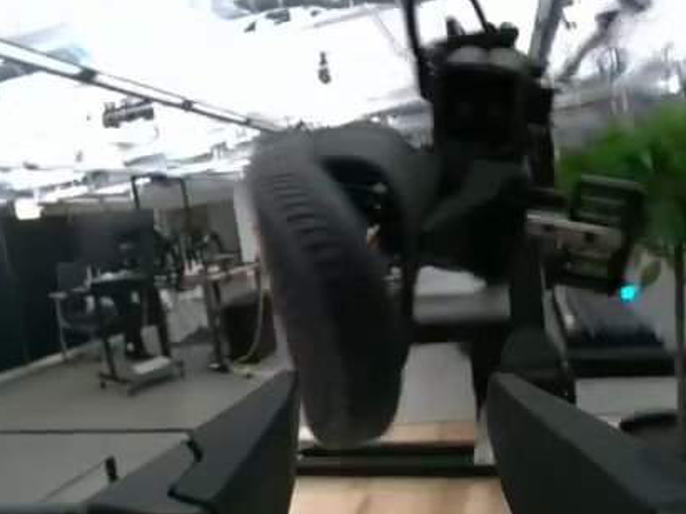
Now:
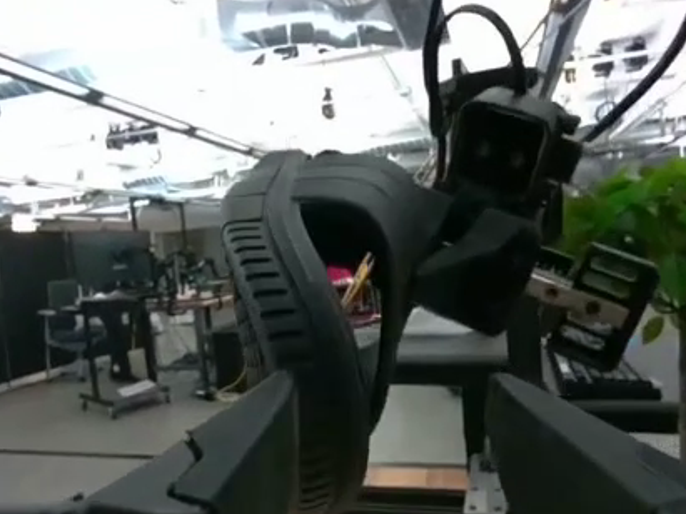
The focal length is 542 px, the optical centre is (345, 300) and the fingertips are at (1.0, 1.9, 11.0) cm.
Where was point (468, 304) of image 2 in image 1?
[467, 257]
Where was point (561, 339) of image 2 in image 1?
[563, 271]
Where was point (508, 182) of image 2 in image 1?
[490, 136]
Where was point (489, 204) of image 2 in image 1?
[476, 156]
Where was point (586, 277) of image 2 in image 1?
[580, 209]
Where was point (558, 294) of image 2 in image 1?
[555, 230]
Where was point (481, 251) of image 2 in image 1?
[479, 197]
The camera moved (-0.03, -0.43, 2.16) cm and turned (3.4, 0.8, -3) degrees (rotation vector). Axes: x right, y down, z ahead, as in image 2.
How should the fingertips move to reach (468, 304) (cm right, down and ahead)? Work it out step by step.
Match in image 1: (467, 257)
Lens distortion: small
Corrected for the turn = (467, 257) rotated by (-3.4, -0.8, 3) degrees = (460, 296)
Parallax in x = 460 - 468 = -8 px, too small to triangulate
Depth ≈ 24.4 cm
Right of the camera = (x - centre x) * depth / focal length = (468 - 345) * 24.4 / 542 = 5.5 cm
Down from the camera = (y - centre y) * depth / focal length = (304 - 300) * 24.4 / 542 = 0.2 cm
Offset = (right, down, depth) - fingertips = (5.5, 0.2, 24.4) - (1.0, 1.9, 11.0) = (4.5, -1.7, 13.4) cm
Is that point where the fingertips would close? no
